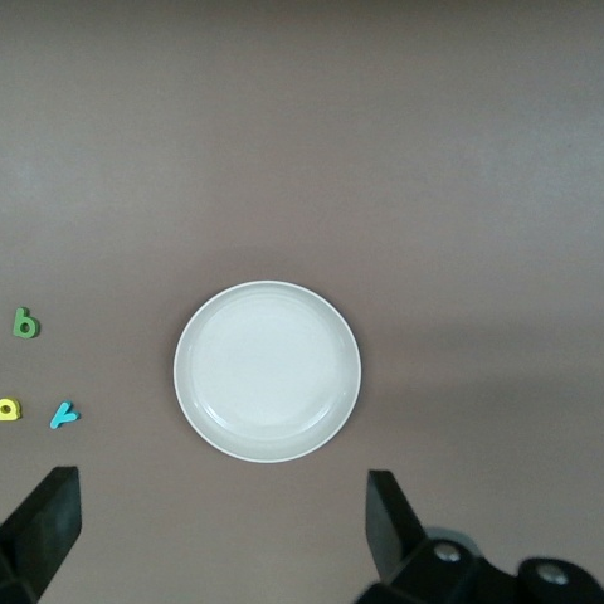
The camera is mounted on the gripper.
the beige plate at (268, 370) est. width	19.9 cm
